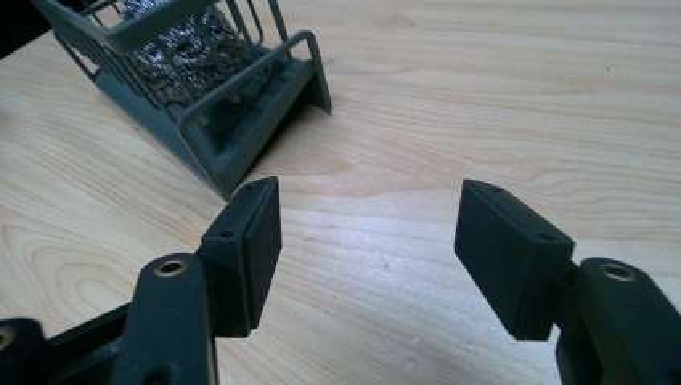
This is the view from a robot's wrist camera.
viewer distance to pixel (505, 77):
22.4 centimeters.
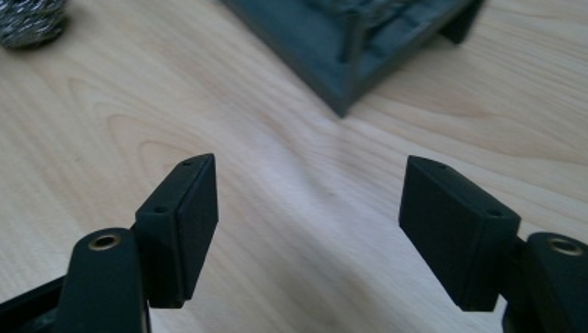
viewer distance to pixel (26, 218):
14.9 centimeters.
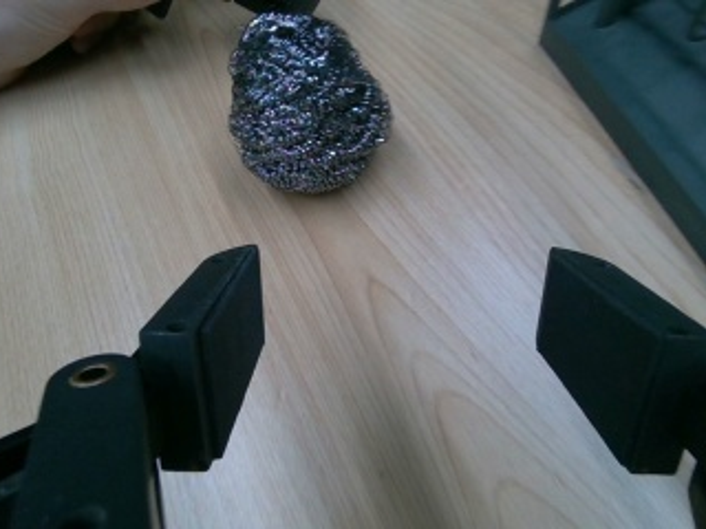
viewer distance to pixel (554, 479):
13.1 centimeters.
